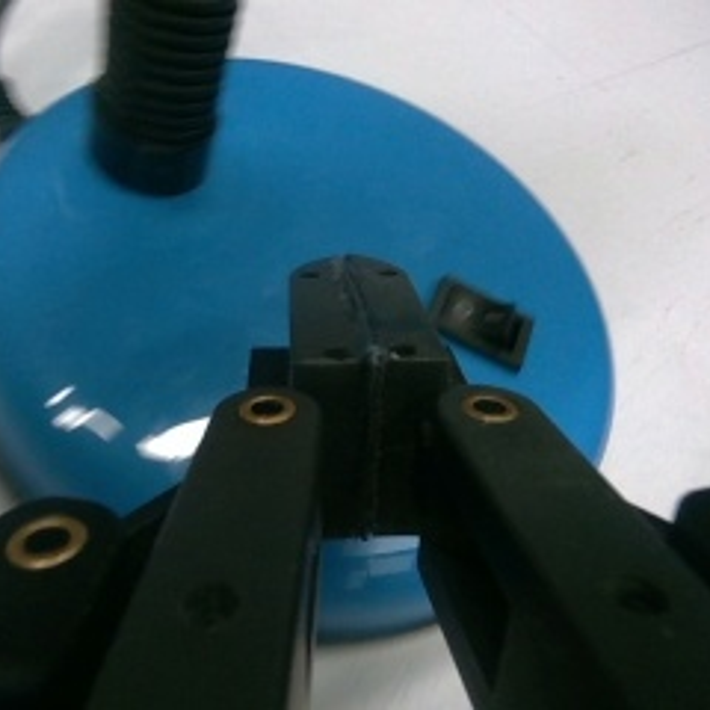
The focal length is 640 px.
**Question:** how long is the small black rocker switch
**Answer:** Around 2.1 cm

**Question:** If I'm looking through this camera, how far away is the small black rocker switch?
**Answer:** Around 13.0 cm

